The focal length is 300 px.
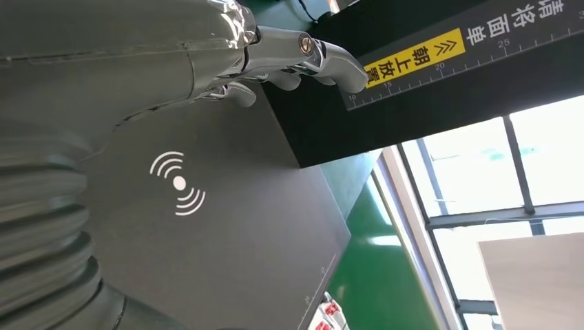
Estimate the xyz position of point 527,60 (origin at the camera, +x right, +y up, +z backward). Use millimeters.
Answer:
(199, 91, -249)

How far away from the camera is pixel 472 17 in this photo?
0.835ft

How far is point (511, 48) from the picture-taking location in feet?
0.822

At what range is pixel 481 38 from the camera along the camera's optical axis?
25.8 centimetres

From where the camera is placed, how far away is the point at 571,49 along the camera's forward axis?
0.234 metres

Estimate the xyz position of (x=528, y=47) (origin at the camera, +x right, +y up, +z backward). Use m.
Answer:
(0.197, 0.101, -0.245)

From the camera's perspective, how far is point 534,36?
241mm

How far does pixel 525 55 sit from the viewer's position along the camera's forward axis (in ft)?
0.813

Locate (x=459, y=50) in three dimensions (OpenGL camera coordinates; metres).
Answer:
(0.151, 0.107, -0.269)

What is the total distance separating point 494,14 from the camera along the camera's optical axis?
24.7 centimetres

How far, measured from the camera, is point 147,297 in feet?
0.647

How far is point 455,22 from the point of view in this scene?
0.262 meters
